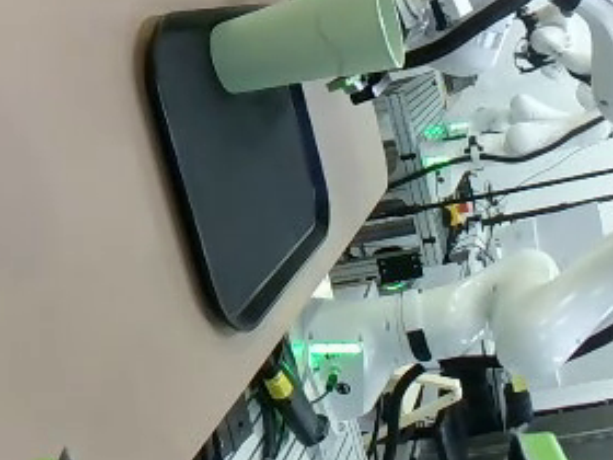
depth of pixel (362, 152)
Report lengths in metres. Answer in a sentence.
Pixel (362, 152) appears at a camera distance of 1.148 m.
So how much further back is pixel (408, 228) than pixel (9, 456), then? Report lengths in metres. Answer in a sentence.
The depth offset of pixel (408, 228) relative to pixel (9, 456) is 2.634 m.
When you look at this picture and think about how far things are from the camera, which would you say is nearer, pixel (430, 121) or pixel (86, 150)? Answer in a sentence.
For pixel (430, 121) versus pixel (86, 150), closer to the camera is pixel (86, 150).
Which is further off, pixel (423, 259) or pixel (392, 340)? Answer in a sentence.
Comparing how far pixel (423, 259) and pixel (392, 340) are from the camera, the farther is pixel (423, 259).
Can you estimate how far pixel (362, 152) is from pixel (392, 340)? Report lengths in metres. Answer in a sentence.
The straight-line distance between pixel (392, 340) and pixel (362, 152) is 0.282 m.
